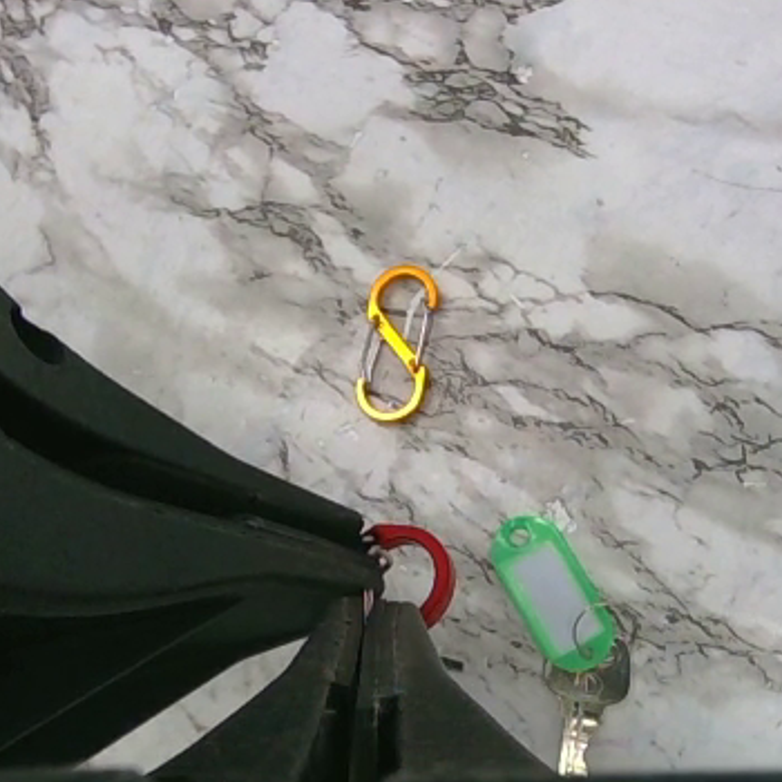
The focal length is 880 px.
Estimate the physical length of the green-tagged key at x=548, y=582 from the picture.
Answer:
0.049 m
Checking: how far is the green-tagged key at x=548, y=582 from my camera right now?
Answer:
0.255 m
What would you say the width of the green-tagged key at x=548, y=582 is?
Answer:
0.021 m
